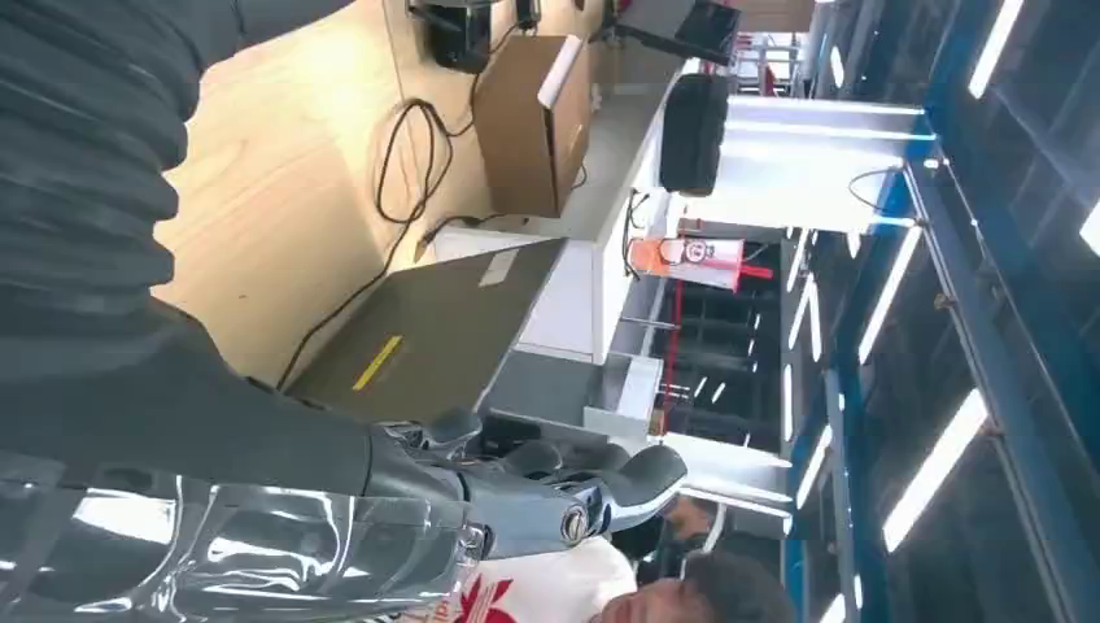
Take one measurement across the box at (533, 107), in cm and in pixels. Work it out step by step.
Actual size ≈ 28.3 cm
Opposite edges: (533, 38), (533, 214)
Apparent size = 214 − 38 = 176 px
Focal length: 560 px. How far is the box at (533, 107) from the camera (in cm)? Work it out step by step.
Depth = focal length × actual size / apparent size = 560 × 28.3 / 176 = 90.0 cm
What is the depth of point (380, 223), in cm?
67.2
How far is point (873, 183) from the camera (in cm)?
390.6
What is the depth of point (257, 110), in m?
0.47
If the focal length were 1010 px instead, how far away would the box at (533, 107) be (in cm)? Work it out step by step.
Depth = focal length × actual size / apparent size = 1010 × 28.3 / 176 = 162.4 cm
